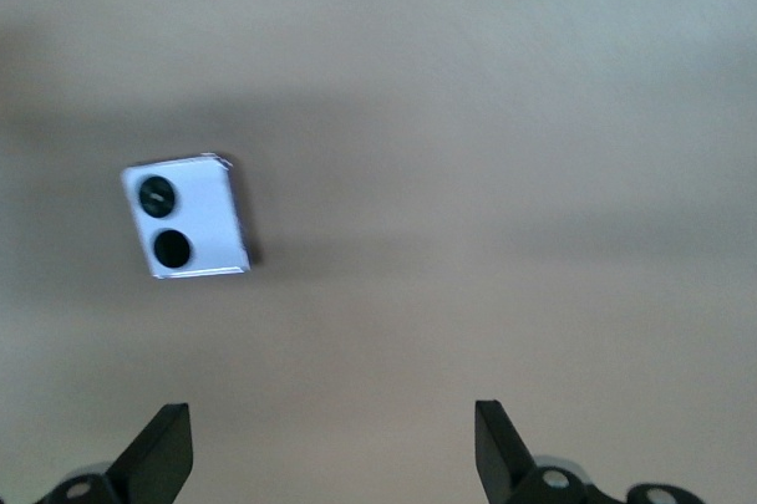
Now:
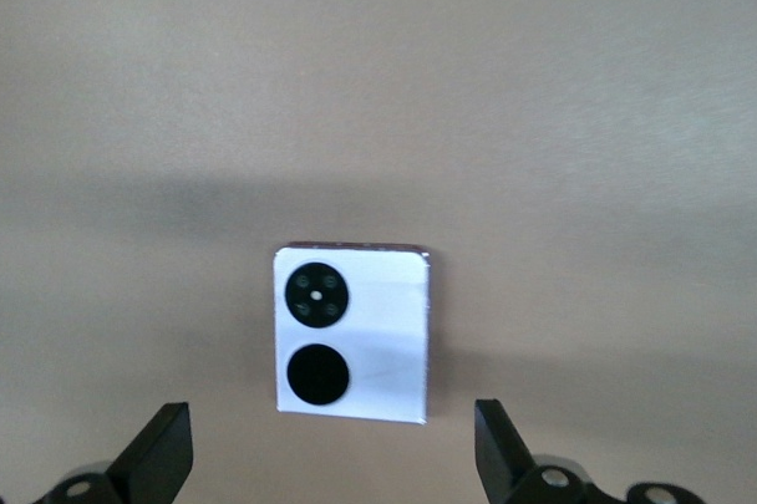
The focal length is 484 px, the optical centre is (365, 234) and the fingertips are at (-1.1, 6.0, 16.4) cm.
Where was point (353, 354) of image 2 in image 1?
[190, 232]
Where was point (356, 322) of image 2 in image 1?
[187, 211]
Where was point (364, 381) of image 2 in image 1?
[201, 248]
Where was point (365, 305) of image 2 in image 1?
[190, 199]
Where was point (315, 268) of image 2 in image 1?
[152, 179]
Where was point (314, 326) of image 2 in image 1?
[161, 218]
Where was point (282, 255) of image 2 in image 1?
[125, 173]
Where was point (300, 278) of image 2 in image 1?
[145, 187]
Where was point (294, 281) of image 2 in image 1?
[142, 190]
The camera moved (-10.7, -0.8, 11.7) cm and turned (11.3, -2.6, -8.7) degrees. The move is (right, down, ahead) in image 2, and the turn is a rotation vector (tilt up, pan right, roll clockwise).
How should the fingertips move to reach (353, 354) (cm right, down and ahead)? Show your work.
Same point in image 1: (190, 232)
Lens distortion: small
With the camera's turn undone = (190, 232) rotated by (-11.3, 2.6, 8.7) degrees = (207, 303)
Shift in x = 207 - 353 = -146 px
Pixels from centre = 207 - 365 = -158 px
Depth = (focal length * move right - pixels from centre * move ahead) / shift = (484 * (-10.7) - (-158) * 11.7) / (-146) = (-5178.8 - (-1848.6)) / (-146) = -3330.2 / (-146) = 22.8 cm
Right of the camera = (x - centre x) * depth / focal length = (353 - 365) * 22.8 / 484 = -0.6 cm
Down from the camera = (y - centre y) * depth / focal length = (354 - 234) * 22.8 / 484 = 5.7 cm
From the fingertips = (right, down, depth) - fingertips = (-0.6, 5.7, 22.8) - (-1.1, 6.0, 16.4) = (0.5, -0.3, 6.4) cm
Between the fingers? no
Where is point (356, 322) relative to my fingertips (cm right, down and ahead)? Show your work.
Same point in image 1: (187, 211)
Lens distortion: small
With the camera's turn undone = (187, 211) rotated by (-11.3, 2.6, 8.7) degrees = (209, 281)
Shift in x = 209 - 356 = -147 px
Pixels from centre = 209 - 365 = -156 px
Depth = (focal length * move right - pixels from centre * move ahead) / shift = (484 * (-10.7) - (-156) * 11.7) / (-147) = (-5178.8 - (-1825.2)) / (-147) = -3353.6 / (-147) = 22.8 cm
Right of the camera = (x - centre x) * depth / focal length = (356 - 365) * 22.8 / 484 = -0.4 cm
Down from the camera = (y - centre y) * depth / focal length = (322 - 234) * 22.8 / 484 = 4.1 cm
From the fingertips = (right, down, depth) - fingertips = (-0.4, 4.1, 22.8) - (-1.1, 6.0, 16.4) = (0.7, -1.9, 6.4) cm
Between the fingers? no
